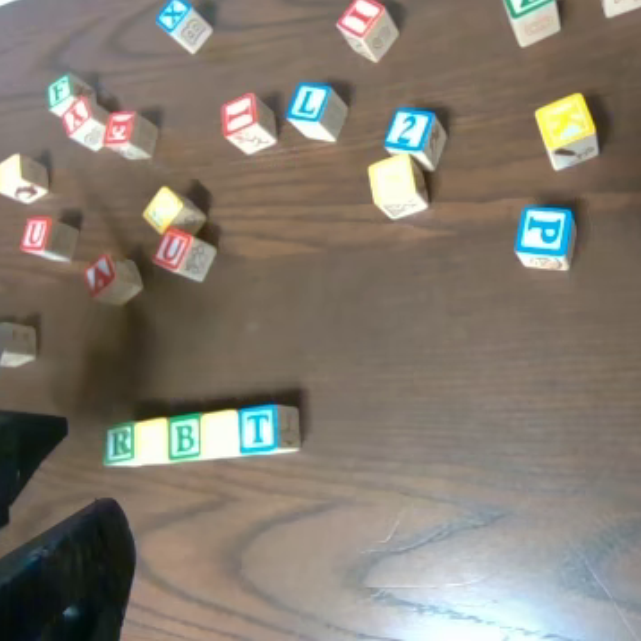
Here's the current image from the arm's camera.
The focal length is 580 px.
Operator: Which has the larger depth value, the yellow block at (x=563, y=119) or the red-lettered cube at (x=185, y=256)? Tell me briefly.
Robot: The red-lettered cube, I'd say.
Operator: Is the yellow block at (x=563, y=119) more than 1 cm in width? (yes/no)
Robot: Yes.
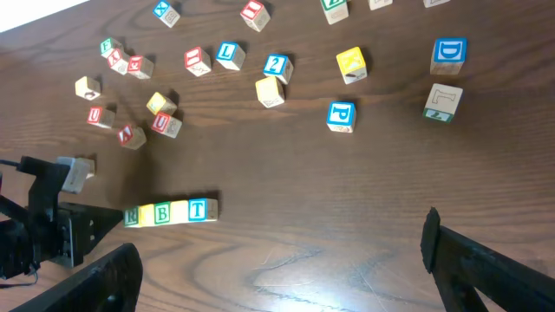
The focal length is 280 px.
Operator: Which has the larger depth value, the red-lettered cube at (x=197, y=57) or the yellow block at (x=349, y=59)? Tell me briefly.
Robot: The red-lettered cube, I'd say.
Operator: Is the red-lettered cube at (x=197, y=57) more than 2 cm in width? (yes/no)
Robot: Yes.
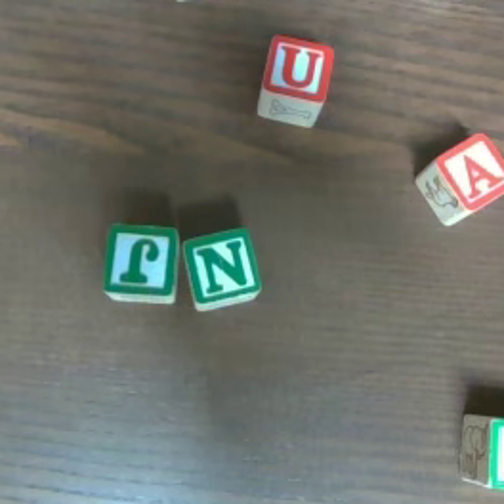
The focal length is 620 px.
Operator: Is the green-lettered cube at (x=142, y=245) more than 2 cm in width? (yes/no)
Robot: Yes.
